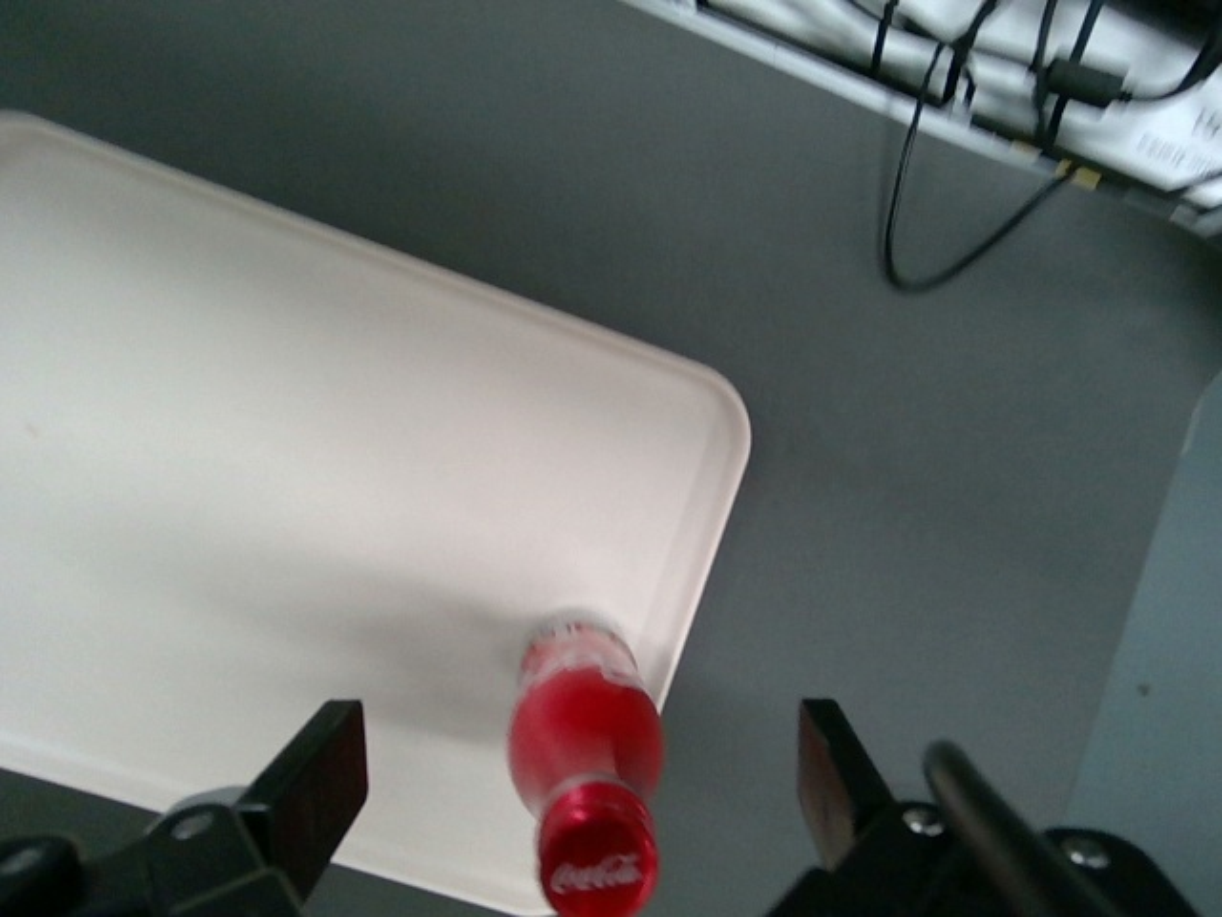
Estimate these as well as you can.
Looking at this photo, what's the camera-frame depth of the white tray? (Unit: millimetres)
329 millimeters
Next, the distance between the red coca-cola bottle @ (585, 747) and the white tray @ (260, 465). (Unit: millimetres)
214 millimeters
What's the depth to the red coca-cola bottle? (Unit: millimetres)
198 millimeters
